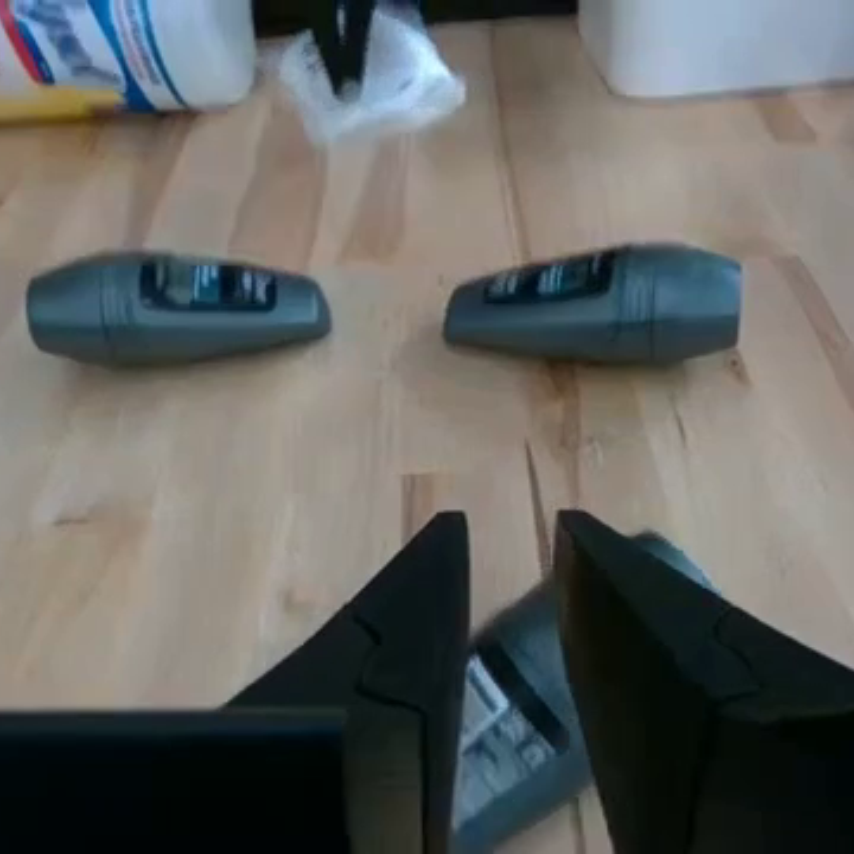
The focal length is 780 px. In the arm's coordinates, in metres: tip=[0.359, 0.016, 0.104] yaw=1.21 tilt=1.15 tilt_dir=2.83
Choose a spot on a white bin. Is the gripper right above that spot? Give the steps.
White bin: at (670, 46)
Where the gripper would land: (542, 783)
Error right in the image ≈ 0.100 m
Error up in the image ≈ 0.375 m
Image right, in the arm's axes = (cos(yaw), sin(yaw)) = (cos(1.21), sin(1.21)) = (0.353, 0.936)
Image up, in the arm's axes = (-sin(yaw), cos(yaw)) = (-0.936, 0.353)
Move = error right * image right + error up * image up = 0.100 * (0.353, 0.936) + 0.375 * (-0.936, 0.353) = (-0.316, 0.226) m
New position = tip + move = (0.359, 0.016) + (-0.316, 0.226) = (0.043, 0.242) m
Length of the move = sqrt((-0.316)^2 + 0.226^2) = 0.388 m
Lined up (within 0.02 m)? 0.388 >= 0.02, so no
